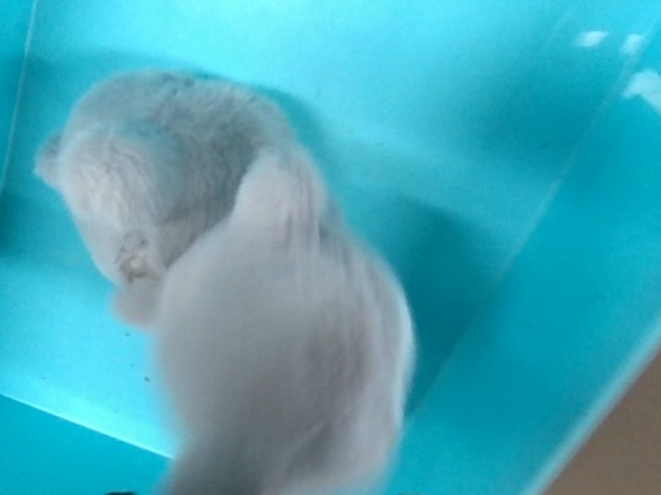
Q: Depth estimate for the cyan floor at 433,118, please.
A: 26 centimeters from the camera.
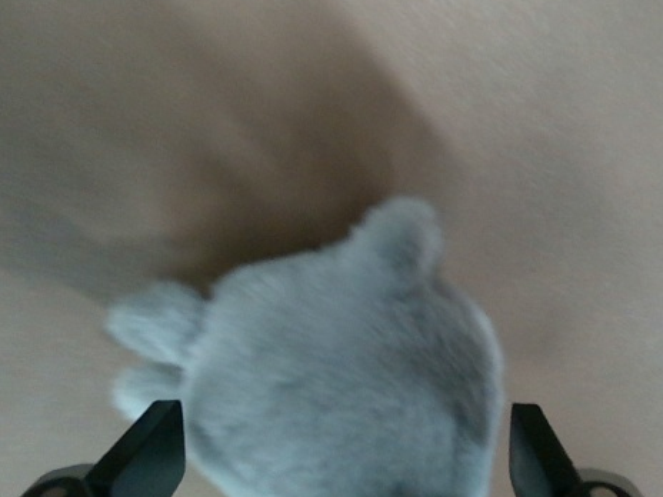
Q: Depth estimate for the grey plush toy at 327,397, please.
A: 14 centimeters from the camera.
